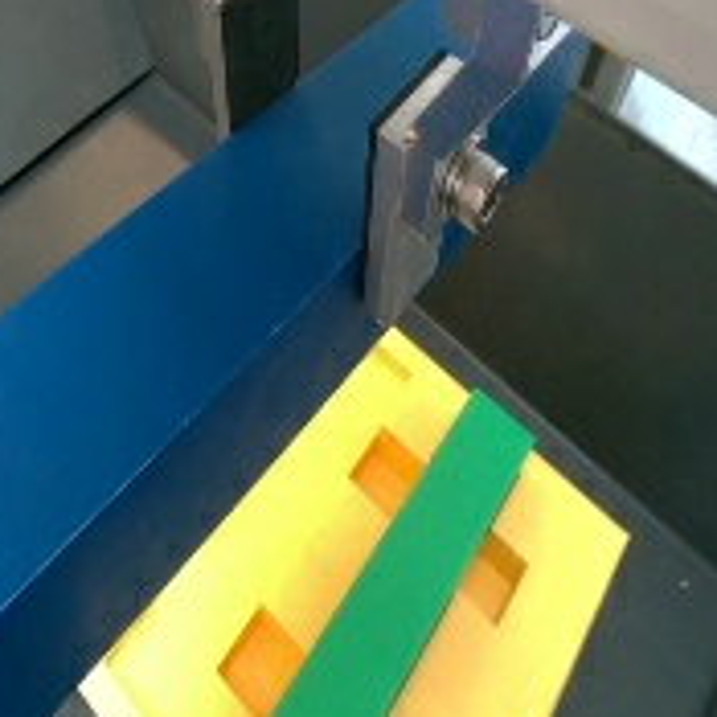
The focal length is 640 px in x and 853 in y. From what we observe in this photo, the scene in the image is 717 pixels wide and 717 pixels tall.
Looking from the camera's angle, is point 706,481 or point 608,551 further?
point 706,481

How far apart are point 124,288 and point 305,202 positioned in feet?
0.139

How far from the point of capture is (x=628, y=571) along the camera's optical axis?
1.341 feet

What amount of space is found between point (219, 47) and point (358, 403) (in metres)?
0.256

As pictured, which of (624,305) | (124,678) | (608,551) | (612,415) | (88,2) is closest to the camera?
(124,678)

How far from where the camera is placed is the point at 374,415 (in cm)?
37.7

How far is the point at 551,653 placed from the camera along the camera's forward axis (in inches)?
12.75

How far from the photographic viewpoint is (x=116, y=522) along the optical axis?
0.106 meters

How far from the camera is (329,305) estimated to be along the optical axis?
0.136 metres

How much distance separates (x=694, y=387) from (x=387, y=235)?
309mm

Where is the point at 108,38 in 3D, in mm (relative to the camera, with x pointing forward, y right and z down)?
(516, -211, -203)

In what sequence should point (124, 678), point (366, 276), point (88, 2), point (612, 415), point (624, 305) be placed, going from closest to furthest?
point (366, 276)
point (124, 678)
point (624, 305)
point (612, 415)
point (88, 2)

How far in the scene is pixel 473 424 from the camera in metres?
0.343

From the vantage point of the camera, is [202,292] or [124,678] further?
[124,678]

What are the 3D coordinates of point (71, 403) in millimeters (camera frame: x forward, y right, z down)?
(110, -52, 6)

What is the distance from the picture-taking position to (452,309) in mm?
459

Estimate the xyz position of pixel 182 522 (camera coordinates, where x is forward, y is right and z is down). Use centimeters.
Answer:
(12.6, -3.6, 2.5)

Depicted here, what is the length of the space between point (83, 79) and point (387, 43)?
416 millimetres

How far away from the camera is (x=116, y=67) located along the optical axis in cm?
52.2

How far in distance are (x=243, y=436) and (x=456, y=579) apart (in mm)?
198

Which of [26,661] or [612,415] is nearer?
[26,661]

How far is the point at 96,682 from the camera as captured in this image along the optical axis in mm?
286

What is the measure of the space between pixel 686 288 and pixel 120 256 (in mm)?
319
